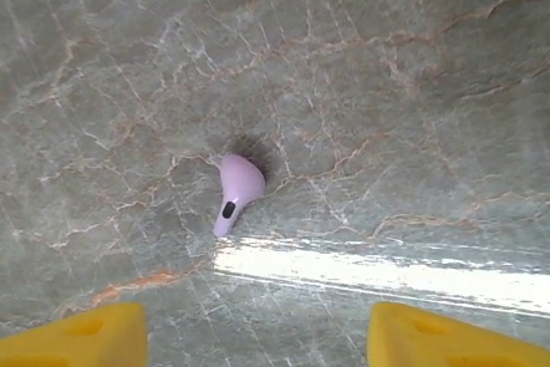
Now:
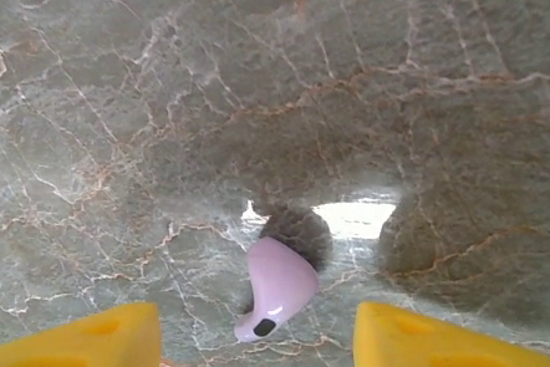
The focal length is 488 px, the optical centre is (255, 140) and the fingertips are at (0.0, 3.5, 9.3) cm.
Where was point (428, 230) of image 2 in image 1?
[329, 142]
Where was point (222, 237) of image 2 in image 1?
[206, 162]
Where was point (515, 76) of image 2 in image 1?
[365, 40]
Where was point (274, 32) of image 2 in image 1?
[236, 23]
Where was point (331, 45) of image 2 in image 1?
[267, 28]
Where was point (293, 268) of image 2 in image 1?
[247, 169]
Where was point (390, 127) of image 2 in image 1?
[302, 76]
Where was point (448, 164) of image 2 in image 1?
[336, 97]
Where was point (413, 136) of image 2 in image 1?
[315, 80]
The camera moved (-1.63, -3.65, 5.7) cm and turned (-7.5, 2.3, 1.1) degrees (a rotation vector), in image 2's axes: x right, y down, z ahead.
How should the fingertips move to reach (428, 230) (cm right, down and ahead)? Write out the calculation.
In image 1: (329, 142)
Lens distortion: small
Corrected for the turn = (329, 142) rotated by (7.5, -2.3, -1.1) degrees = (309, 77)
Disparity in y = 77 - 230 = -153 px
Pixels from centre = 77 - 140 = -63 px
Depth = (focal length * move down - pixels from centre * move ahead) / disparity = (488 * (-3.65) - (-63) * 5.7) / (-153) = (-1781.2 - (-359.1)) / (-153) = -1422.1 / (-153) = 9.3 cm
Right of the camera = (x - centre x) * depth / focal length = (428 - 255) * 9.3 / 488 = 3.3 cm
Down from the camera = (y - centre y) * depth / focal length = (230 - 140) * 9.3 / 488 = 1.7 cm
Offset = (right, down, depth) - fingertips = (3.3, 1.7, 9.3) - (0.0, 3.5, 9.3) = (3.3, -1.8, 0.0) cm
Is that point where the fingertips would close? maybe
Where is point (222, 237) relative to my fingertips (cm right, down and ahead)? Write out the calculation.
In image 1: (206, 162)
Lens distortion: small
Corrected for the turn = (206, 162) rotated by (7.5, -2.3, -1.1) degrees = (186, 99)
Disparity in y = 99 - 237 = -138 px
Pixels from centre = 99 - 140 = -41 px
Depth = (focal length * move down - pixels from centre * move ahead) / disparity = (488 * (-3.65) - (-41) * 5.7) / (-138) = (-1781.2 - (-233.7)) / (-138) = -1547.5 / (-138) = 11.2 cm
Right of the camera = (x - centre x) * depth / focal length = (222 - 255) * 11.2 / 488 = -0.8 cm
Down from the camera = (y - centre y) * depth / focal length = (237 - 140) * 11.2 / 488 = 2.2 cm
Offset = (right, down, depth) - fingertips = (-0.8, 2.2, 11.2) - (0.0, 3.5, 9.3) = (-0.8, -1.3, 1.9) cm
Is that point where the fingertips would close? no
